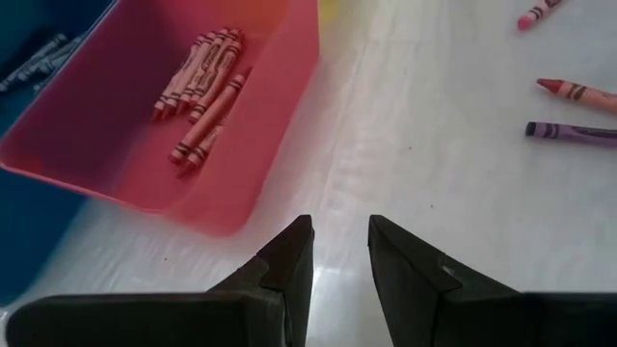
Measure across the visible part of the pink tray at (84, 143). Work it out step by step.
True span ≈ 13.4 cm
Edges: (73, 57), (287, 124)
Span in pixels = √((287 − 73)² + (124 − 57)²) = 224 px
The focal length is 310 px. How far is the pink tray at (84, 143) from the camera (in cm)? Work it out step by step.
Distance from the camera = focal length × true span / span in pixels = 310 × 13.4 / 224 = 18.5 cm
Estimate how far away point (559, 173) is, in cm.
16.9
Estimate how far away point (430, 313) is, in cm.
6.2
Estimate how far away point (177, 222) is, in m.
0.143
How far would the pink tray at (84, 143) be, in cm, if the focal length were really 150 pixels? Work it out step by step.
Distance from the camera = focal length × true span / span in pixels = 150 × 13.4 / 224 = 9.0 cm
